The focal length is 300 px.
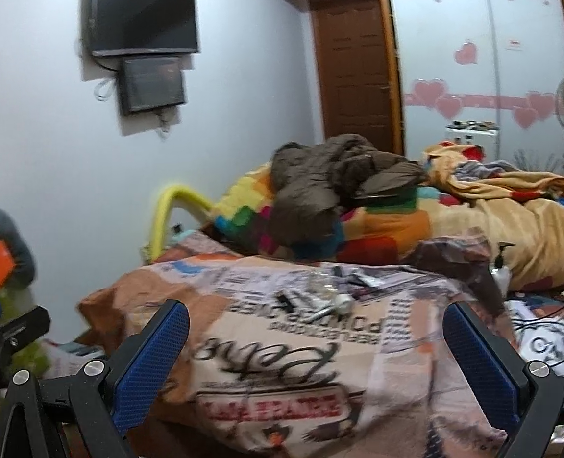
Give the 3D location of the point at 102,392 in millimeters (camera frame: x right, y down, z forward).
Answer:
(-56, 50, 71)

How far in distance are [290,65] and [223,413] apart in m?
2.88

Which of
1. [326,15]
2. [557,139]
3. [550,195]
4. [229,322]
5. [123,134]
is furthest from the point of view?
[326,15]

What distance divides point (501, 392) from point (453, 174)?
95.3cm

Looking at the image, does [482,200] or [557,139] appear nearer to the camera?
[482,200]

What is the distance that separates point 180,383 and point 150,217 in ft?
3.89

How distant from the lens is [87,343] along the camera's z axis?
117.7 cm

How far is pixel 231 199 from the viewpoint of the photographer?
116.3 cm

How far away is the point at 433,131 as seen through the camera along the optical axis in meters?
2.03

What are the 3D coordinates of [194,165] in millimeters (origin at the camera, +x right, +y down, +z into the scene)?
(-543, -387, 1789)

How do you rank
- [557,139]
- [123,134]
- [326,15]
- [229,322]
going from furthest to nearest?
[326,15] > [557,139] > [123,134] > [229,322]

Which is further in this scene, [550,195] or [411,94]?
[411,94]

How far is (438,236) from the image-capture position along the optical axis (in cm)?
68.6

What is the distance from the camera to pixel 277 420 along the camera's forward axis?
1.446ft

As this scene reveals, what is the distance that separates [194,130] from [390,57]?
5.070 feet

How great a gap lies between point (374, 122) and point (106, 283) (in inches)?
107.21

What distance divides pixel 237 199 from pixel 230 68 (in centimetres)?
130.0

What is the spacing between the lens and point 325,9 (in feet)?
8.32

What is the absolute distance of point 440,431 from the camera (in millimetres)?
316

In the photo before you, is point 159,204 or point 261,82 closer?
point 159,204

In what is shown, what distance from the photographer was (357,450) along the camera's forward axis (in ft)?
1.19

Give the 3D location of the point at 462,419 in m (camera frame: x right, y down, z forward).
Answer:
(0.259, 0.290, 0.325)

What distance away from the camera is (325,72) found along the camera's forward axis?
2.85 meters
